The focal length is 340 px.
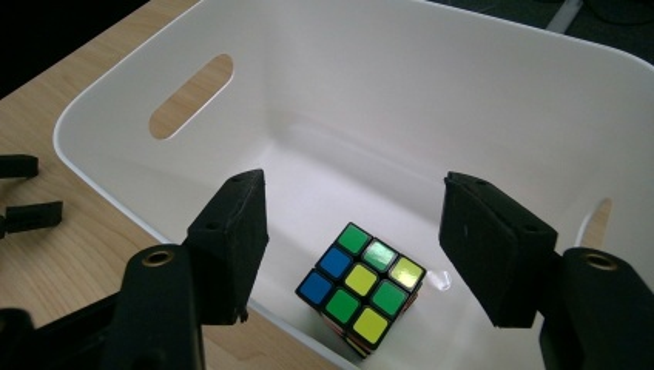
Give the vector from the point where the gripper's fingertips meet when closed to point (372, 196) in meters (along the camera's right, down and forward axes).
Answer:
(0.031, 0.004, 0.179)

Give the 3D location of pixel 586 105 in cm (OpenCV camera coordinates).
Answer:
(13.8, -4.2, 17.6)

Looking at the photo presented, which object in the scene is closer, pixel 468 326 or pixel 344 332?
pixel 344 332

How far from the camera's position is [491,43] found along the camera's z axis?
0.185 meters

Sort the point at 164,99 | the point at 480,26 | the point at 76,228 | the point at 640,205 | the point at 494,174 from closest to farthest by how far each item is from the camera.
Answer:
the point at 640,205, the point at 480,26, the point at 164,99, the point at 494,174, the point at 76,228

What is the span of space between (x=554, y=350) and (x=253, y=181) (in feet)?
0.257

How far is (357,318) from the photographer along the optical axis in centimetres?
18.7

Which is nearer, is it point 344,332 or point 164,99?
point 344,332

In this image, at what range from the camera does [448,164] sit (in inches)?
10.60

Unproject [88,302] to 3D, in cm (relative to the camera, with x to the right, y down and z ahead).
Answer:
(-19.4, 9.7, 27.2)

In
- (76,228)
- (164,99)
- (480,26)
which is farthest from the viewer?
(76,228)

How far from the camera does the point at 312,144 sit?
325 mm

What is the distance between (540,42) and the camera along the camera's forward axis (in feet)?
0.559

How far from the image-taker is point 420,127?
0.257m

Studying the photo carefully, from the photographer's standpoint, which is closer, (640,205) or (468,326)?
(640,205)

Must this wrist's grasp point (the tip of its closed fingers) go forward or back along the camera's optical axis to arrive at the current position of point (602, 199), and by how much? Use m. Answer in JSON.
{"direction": "forward", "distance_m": 0.054}

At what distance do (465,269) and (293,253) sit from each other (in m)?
0.197

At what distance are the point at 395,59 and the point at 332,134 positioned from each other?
4.33 inches

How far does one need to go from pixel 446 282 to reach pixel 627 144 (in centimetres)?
14.0

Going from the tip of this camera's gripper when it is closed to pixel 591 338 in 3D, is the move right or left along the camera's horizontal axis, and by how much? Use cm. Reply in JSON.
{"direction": "right", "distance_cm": 3.2}

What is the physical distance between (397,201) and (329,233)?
6.4 centimetres

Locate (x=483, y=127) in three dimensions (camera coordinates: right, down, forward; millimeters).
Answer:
(106, -39, 225)

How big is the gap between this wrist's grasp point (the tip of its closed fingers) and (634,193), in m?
0.129

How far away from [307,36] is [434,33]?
97 millimetres

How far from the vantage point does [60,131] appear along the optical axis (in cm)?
16.5

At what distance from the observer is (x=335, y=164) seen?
0.312 m

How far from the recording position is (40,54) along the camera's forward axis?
0.567 metres
